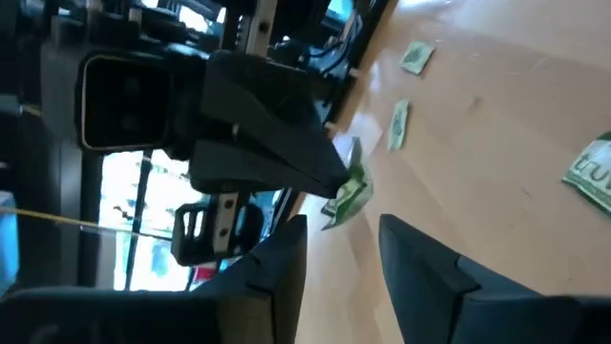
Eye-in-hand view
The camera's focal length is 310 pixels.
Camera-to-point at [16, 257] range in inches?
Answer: 88.3 inches
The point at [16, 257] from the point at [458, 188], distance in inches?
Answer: 120.6 inches
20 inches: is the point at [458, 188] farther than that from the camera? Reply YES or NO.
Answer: NO
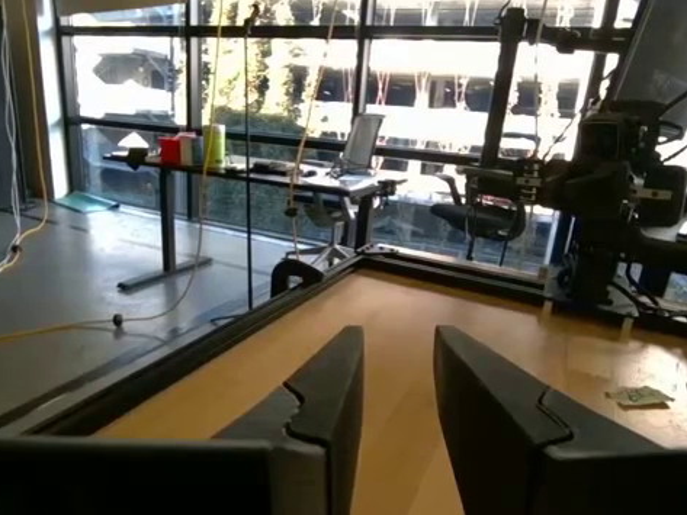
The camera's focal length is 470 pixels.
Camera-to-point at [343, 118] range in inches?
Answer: 130.8 inches
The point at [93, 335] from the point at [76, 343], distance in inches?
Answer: 3.6 inches
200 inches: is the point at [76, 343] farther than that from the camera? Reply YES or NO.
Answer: NO
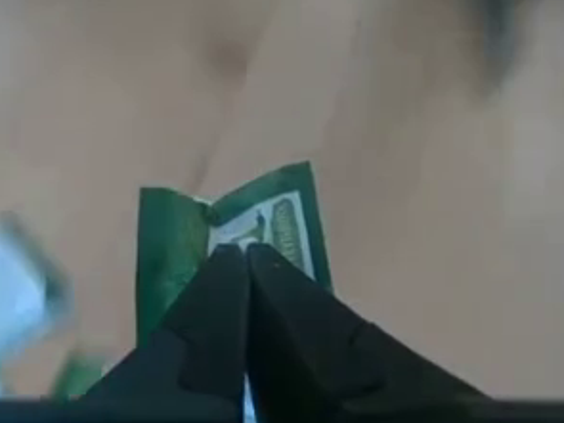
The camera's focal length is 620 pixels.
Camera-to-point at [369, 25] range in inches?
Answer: 15.3 inches
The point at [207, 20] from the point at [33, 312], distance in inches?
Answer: 8.2 inches
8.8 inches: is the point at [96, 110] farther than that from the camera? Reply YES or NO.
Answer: YES
